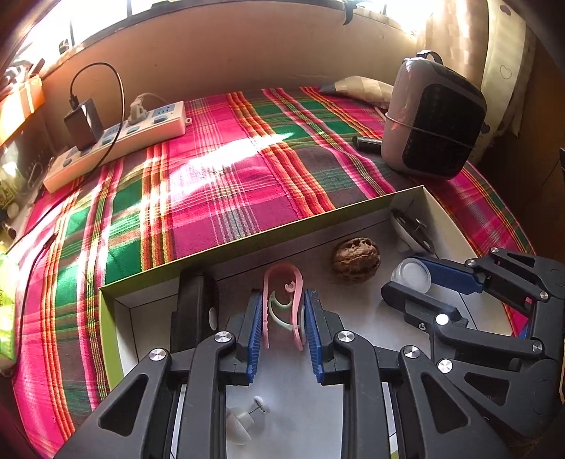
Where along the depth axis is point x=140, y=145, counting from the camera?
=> 22 cm
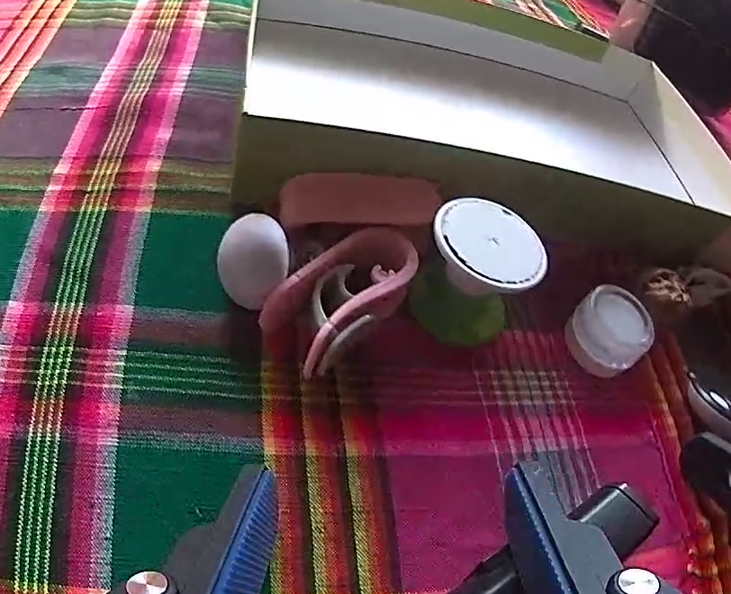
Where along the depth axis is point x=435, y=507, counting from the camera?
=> 13 cm
